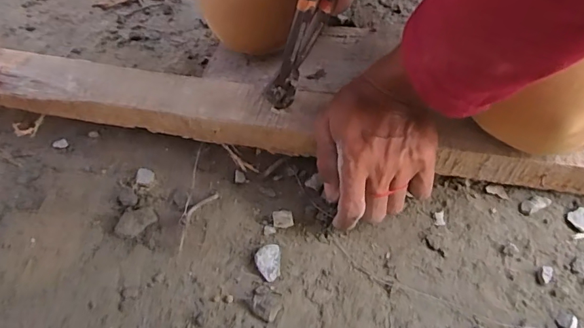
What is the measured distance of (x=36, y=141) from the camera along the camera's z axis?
49.1 cm

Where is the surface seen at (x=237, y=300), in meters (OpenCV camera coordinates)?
(-0.046, 0.116, 0.382)

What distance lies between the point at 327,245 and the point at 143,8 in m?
0.450

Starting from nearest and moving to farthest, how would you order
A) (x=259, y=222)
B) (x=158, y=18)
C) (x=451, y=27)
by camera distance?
(x=451, y=27), (x=259, y=222), (x=158, y=18)

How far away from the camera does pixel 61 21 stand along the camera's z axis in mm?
634

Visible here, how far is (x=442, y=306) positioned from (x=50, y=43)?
1.888 ft

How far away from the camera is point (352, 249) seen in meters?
0.409

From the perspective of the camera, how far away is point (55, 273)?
0.404 meters

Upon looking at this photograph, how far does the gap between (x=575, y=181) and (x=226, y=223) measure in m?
0.321

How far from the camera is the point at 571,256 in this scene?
0.389 metres

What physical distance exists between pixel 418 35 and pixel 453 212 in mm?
179

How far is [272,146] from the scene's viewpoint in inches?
17.81

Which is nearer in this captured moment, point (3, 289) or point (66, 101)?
point (3, 289)

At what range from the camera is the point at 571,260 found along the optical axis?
0.387m

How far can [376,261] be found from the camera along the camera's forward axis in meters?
0.402

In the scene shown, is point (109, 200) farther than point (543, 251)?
Yes

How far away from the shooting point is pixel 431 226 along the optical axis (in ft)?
1.366

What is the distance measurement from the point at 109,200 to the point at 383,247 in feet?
0.881

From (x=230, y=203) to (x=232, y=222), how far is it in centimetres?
2.1

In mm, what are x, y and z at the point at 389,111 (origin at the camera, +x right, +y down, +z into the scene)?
(85, -46, 393)

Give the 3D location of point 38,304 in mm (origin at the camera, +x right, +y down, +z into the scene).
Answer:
(-218, 121, 387)

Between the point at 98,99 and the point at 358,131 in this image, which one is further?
the point at 98,99

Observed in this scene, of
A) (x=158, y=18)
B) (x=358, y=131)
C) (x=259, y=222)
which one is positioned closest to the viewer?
(x=358, y=131)
